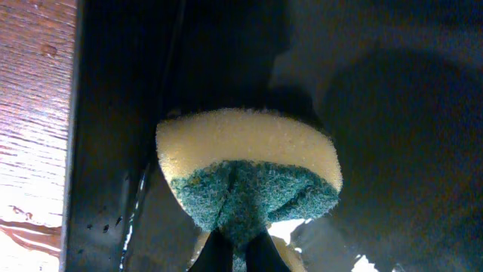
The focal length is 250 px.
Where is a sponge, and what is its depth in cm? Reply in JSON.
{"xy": [249, 162], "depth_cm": 7.2}
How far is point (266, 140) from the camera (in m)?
0.077
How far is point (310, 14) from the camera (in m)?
0.074
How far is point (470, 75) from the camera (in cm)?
8.5
